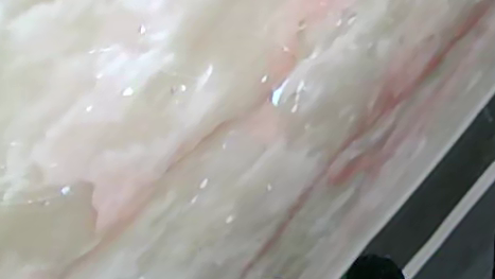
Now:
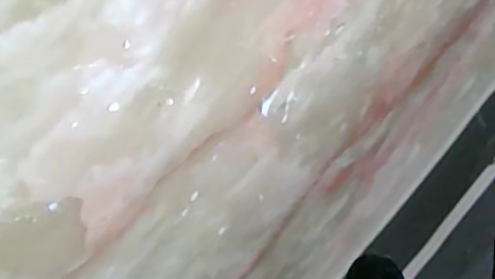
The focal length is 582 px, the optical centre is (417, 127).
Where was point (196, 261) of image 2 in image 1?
[203, 249]
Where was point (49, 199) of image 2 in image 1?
[62, 183]
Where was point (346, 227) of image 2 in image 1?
[350, 219]
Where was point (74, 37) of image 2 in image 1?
[91, 21]
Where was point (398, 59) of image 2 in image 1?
[407, 52]
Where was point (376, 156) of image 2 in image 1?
[383, 148]
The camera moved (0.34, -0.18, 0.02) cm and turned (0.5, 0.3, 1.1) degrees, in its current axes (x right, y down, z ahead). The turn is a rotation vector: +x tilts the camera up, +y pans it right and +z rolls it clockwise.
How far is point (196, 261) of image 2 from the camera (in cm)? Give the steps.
Match in image 1: (203, 249)
Lens distortion: small
Corrected for the turn = (203, 249) rotated by (-0.5, -0.3, -1.1) degrees = (202, 259)
Shift in x = 202 − 196 = 6 px, too small to triangulate
Depth ≈ 33.8 cm
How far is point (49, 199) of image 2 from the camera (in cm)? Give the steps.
Match in image 1: (62, 183)
Lens distortion: small
Corrected for the turn = (62, 183) rotated by (-0.5, -0.3, -1.1) degrees = (59, 195)
Shift in x = 59 − 49 = 10 px
Pixels from centre = 59 − 417 = -358 px
Depth = (focal length × move right − pixels from centre × move ahead) / shift = (582 × 0.34 − (-358) × 0.02) / 10 = (197.88 − (-7.16)) / 10 = 205.04 / 10 = 20.5 cm
